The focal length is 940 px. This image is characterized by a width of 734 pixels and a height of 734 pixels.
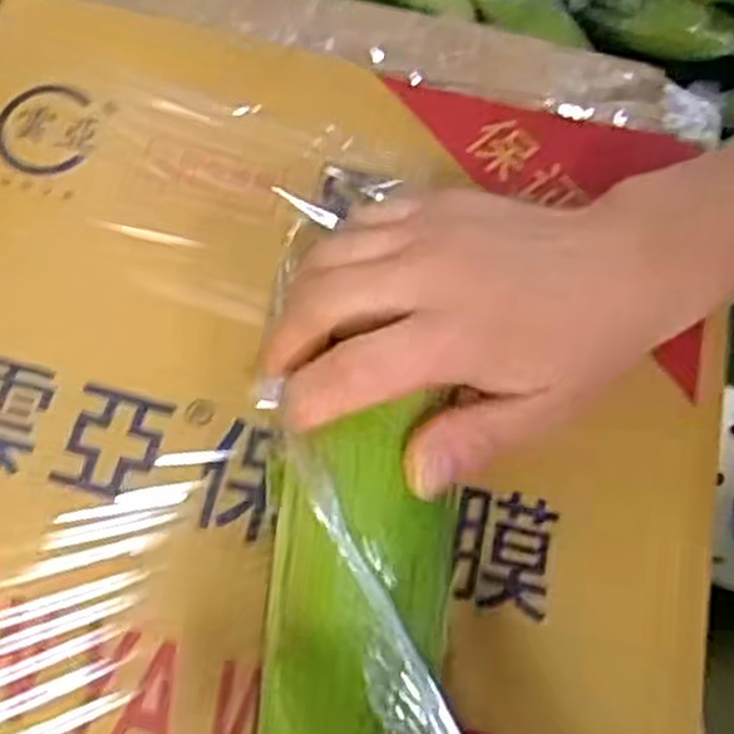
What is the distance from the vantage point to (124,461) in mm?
336

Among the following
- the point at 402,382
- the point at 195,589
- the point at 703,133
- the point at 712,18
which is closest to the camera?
the point at 402,382

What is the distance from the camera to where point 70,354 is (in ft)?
1.13

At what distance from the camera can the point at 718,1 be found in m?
0.71

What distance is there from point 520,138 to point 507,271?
11.1 centimetres

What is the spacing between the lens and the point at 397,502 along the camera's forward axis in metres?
0.30

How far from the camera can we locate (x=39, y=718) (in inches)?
12.10

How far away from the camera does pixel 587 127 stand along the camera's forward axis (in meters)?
0.39

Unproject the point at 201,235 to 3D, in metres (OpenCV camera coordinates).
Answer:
(-0.066, -0.053, 0.364)

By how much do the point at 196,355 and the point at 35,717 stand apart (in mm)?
131

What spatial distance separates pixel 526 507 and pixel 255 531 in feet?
0.32

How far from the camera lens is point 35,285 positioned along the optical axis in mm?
352

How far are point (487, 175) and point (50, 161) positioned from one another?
0.588 feet

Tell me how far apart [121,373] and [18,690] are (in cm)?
11.1

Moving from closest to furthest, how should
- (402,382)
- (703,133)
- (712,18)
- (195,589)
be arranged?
(402,382)
(195,589)
(703,133)
(712,18)

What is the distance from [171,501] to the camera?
333mm

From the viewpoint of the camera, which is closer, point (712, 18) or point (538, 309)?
point (538, 309)

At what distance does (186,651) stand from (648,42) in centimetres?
61.0

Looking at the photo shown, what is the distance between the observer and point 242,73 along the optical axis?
15.29 inches

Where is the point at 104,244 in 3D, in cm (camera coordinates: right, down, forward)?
(-10.3, -4.8, 35.8)

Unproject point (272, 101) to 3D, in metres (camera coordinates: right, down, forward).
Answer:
(-0.040, -0.113, 0.385)

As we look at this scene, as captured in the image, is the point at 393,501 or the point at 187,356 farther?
the point at 187,356

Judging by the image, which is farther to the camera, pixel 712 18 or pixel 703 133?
pixel 712 18
